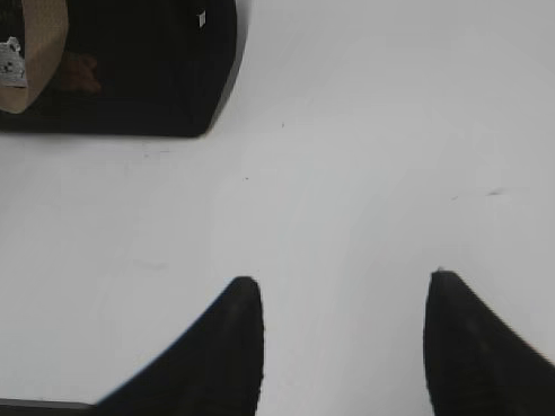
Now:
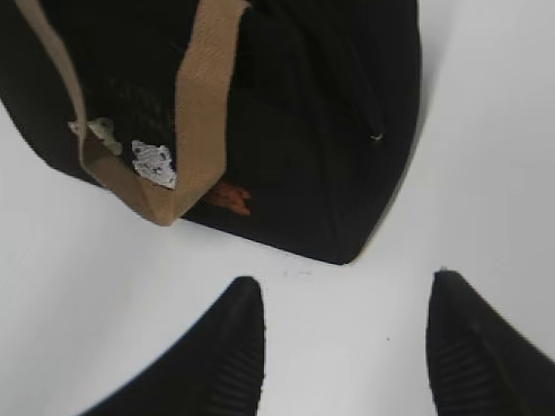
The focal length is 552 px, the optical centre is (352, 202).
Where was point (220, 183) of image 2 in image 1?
[67, 53]
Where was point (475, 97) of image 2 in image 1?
[283, 15]
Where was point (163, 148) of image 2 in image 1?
[11, 39]
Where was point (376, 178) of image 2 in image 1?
[208, 55]
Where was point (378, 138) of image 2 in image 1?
[202, 15]
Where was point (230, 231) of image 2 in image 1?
[88, 128]
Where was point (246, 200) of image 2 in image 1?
[94, 69]
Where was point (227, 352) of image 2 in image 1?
on the gripper
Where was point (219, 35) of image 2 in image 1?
out of view
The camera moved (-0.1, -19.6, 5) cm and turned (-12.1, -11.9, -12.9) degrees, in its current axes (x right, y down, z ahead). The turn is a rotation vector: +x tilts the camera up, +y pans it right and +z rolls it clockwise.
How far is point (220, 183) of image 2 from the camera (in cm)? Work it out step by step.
In image 1: (67, 53)
Lens distortion: small
With the camera's turn undone = (67, 53) rotated by (12.1, 11.9, 12.9) degrees = (233, -114)
Parallax in y = -114 - 183 = -297 px
Pixels from centre = -114 - 202 = -316 px
Depth = (focal length · move down - pixels from centre · move ahead) / parallax = (552 · (-19.6) - (-316) · 5) / (-297) = (-10819.2 - (-1580)) / (-297) = -9239.2 / (-297) = 31.1 cm
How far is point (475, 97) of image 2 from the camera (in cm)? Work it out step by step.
In image 1: (283, 15)
Lens distortion: small
With the camera's turn undone = (283, 15) rotated by (12.1, 11.9, 12.9) degrees = (459, -126)
Parallax in y = -126 - 97 = -223 px
Pixels from centre = -126 - 202 = -328 px
Depth = (focal length · move down - pixels from centre · move ahead) / parallax = (552 · (-19.6) - (-328) · 5) / (-223) = (-10819.2 - (-1640)) / (-223) = -9179.2 / (-223) = 41.2 cm
